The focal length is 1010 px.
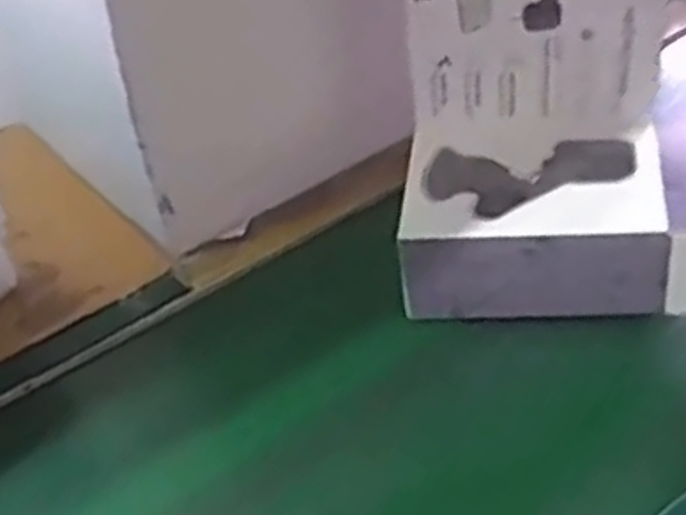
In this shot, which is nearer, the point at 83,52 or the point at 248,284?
the point at 83,52

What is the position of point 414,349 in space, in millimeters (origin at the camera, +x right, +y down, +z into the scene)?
(57, 73, 795)

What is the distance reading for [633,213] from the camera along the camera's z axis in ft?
2.44

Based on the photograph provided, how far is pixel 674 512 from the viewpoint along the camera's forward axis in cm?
64.5

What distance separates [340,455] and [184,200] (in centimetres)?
28.1

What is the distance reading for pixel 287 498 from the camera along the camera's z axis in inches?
27.30

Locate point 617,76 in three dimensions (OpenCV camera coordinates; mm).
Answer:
(225, -147, 835)

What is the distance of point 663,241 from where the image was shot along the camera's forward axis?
0.73 meters

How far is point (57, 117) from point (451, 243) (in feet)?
1.39

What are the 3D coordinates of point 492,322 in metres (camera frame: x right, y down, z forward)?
(0.121, 0.053, 0.811)

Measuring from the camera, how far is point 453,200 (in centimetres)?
78.6

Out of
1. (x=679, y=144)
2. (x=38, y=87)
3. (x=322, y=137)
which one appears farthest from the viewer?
(x=38, y=87)

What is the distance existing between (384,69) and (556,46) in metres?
0.14

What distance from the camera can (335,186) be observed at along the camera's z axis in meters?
0.91

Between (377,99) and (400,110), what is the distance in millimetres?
23

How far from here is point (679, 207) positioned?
75.7 centimetres

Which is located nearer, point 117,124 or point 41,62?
point 117,124

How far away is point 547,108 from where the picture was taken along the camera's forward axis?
0.82 metres

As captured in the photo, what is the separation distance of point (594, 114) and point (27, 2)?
0.49 m

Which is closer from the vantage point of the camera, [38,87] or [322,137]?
[322,137]

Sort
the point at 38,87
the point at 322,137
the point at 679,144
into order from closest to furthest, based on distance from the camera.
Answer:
the point at 679,144
the point at 322,137
the point at 38,87

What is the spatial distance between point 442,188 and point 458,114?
9.4cm

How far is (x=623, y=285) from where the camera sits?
77.1cm
